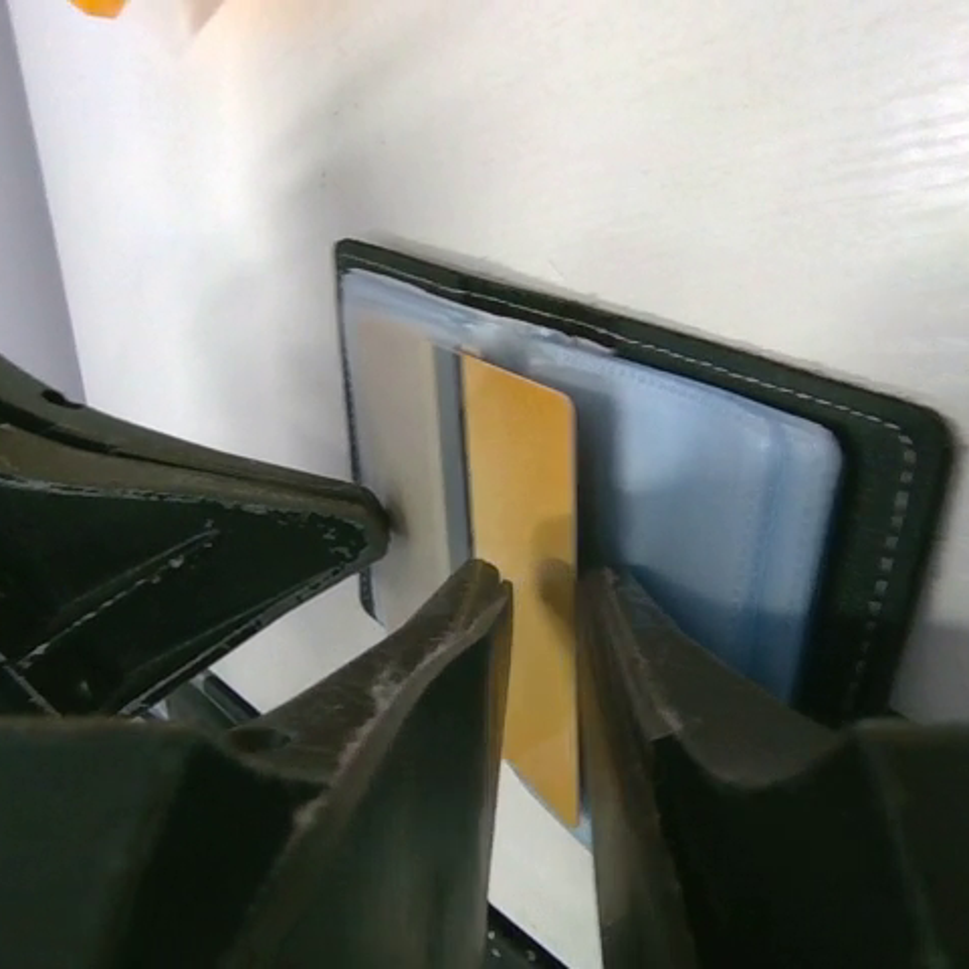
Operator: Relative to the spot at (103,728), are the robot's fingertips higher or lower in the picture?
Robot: higher
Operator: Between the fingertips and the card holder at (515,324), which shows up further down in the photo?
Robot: the fingertips
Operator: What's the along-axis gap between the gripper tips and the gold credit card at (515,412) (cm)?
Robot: 2.5
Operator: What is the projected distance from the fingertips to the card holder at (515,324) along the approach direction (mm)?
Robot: 40
